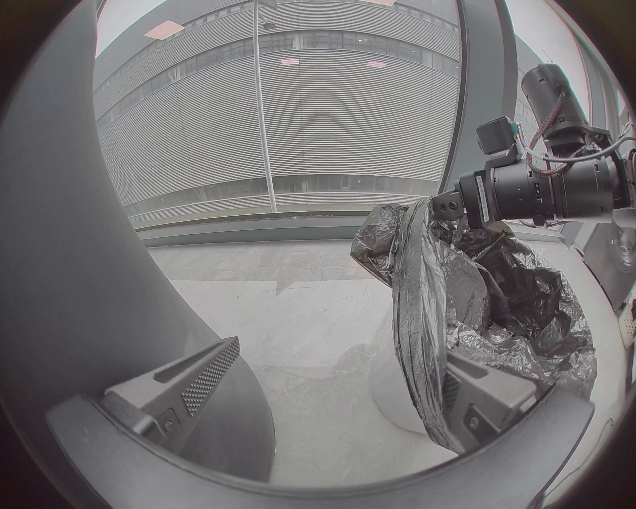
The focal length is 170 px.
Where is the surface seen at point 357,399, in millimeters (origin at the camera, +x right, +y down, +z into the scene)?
(63, 225, 215)

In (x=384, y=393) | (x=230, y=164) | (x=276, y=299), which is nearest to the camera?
(x=384, y=393)

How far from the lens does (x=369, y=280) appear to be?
1.340ft

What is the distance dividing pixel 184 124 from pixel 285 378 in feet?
2.293

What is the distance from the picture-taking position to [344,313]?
340mm

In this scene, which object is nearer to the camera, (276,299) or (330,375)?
(330,375)

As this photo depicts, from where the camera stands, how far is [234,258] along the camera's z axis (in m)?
0.472

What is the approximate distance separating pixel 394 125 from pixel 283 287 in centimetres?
53.9

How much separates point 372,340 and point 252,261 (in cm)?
36.0

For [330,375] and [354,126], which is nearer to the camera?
[330,375]

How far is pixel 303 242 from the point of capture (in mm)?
520

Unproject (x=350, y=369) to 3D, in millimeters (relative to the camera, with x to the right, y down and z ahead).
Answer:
(56, 192, 254)

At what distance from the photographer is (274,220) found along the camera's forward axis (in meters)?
0.540

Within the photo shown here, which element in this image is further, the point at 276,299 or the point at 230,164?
the point at 230,164

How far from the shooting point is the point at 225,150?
426mm

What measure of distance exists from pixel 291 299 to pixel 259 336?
0.105 m

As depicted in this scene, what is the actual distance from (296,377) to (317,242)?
36.6 cm

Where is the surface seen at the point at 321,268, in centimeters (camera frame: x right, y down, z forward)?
(1.0, 3.4, 43.9)

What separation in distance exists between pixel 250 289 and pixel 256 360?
0.170 metres

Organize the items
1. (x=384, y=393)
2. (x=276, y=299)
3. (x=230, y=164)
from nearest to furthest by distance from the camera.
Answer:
(x=384, y=393) → (x=276, y=299) → (x=230, y=164)

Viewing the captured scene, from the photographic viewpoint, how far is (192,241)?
51.9 centimetres

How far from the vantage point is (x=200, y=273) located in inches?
16.78

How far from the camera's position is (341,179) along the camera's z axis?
1.651 ft
